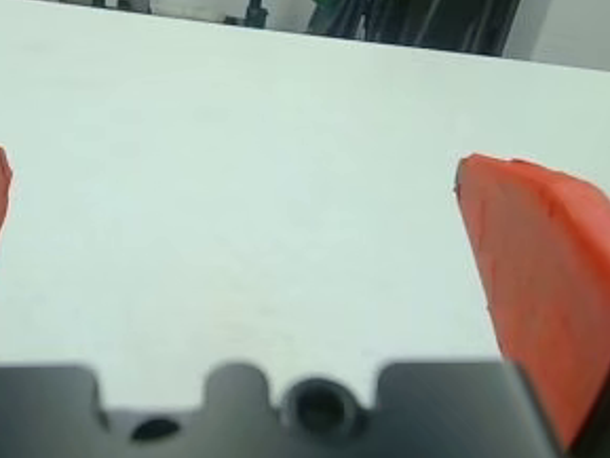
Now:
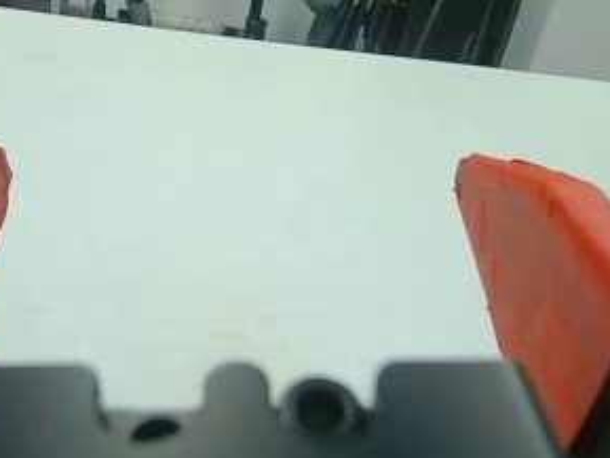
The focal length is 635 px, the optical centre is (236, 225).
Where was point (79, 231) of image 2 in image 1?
[79, 224]
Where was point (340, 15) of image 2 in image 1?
[341, 5]
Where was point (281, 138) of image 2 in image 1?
[282, 130]
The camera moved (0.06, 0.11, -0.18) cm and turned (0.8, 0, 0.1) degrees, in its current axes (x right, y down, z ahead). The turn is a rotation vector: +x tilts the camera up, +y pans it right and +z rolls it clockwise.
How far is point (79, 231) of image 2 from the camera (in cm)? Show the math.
In image 1: (79, 224)
Lens distortion: small
Corrected for the turn = (79, 224) rotated by (-0.8, 0, -0.1) degrees = (79, 233)
Parallax in y = 233 - 231 = 2 px, too small to triangulate
Depth by eye ≈ 25.1 cm
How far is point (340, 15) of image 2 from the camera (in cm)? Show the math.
In image 1: (341, 5)
Lens distortion: small
Corrected for the turn = (341, 5) rotated by (-0.8, 0, -0.1) degrees = (340, 15)
Parallax in x = 340 - 340 = 0 px, too small to triangulate
Depth by eye ≈ 287.9 cm
